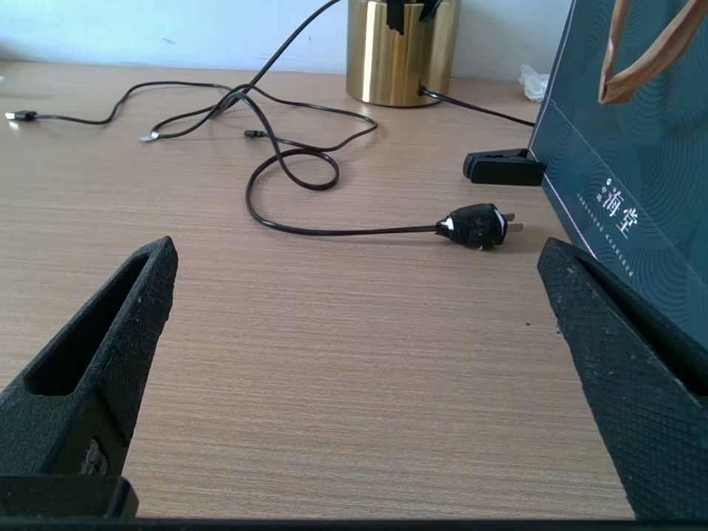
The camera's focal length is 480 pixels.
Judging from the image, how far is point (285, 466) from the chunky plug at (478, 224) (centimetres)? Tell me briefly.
18.8 cm or so.
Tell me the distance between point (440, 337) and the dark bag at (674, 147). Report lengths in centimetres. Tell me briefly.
roughly 14.3 cm
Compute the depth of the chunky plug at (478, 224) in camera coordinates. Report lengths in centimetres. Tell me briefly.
30.5 cm from the camera.
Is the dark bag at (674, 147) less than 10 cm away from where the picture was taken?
No
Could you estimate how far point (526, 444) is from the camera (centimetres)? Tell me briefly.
20.7 cm from the camera.
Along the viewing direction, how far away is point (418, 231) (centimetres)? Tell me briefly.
Depth: 31.3 cm.
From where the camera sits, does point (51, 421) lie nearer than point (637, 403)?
Yes
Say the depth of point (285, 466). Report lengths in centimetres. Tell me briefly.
Looks like 19.2 cm.
